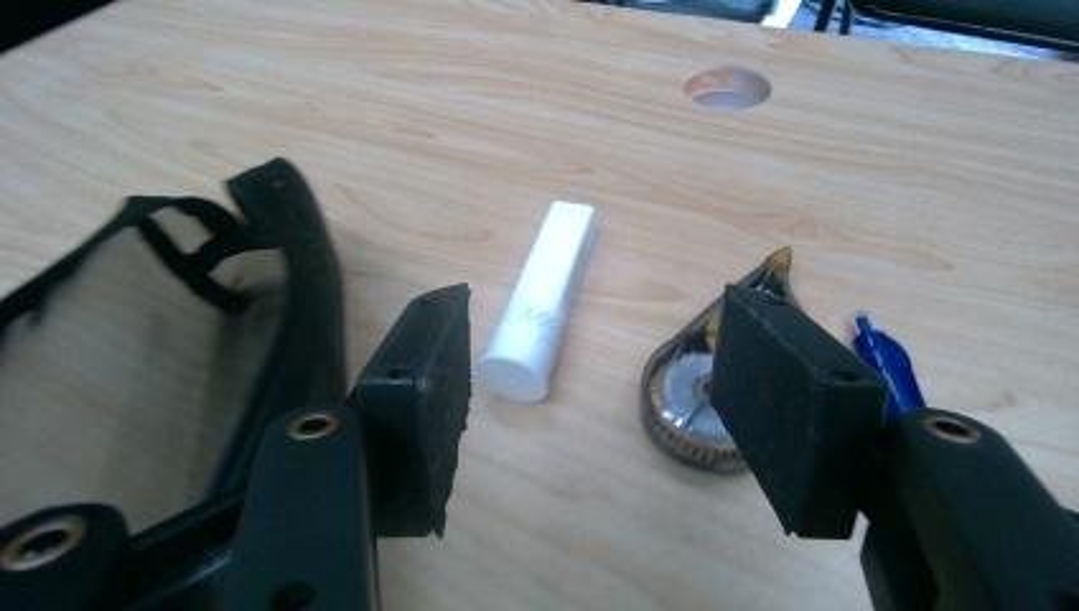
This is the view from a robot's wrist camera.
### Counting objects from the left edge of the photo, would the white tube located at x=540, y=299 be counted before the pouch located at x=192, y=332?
No.

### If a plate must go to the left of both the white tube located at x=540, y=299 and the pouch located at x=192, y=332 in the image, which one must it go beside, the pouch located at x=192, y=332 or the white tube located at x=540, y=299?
The pouch.

